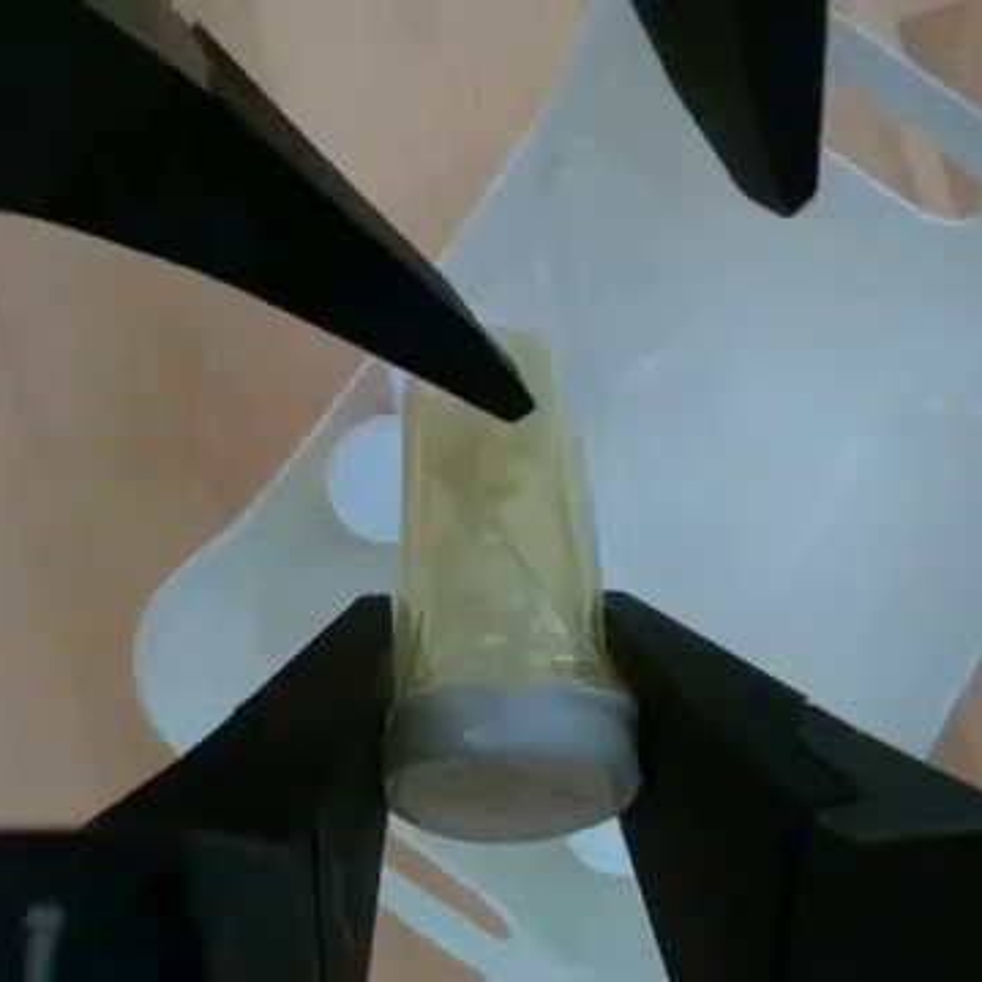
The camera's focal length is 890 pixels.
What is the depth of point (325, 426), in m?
0.25
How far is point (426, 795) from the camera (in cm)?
8.6
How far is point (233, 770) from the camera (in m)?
0.06
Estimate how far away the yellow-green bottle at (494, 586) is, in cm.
10.6
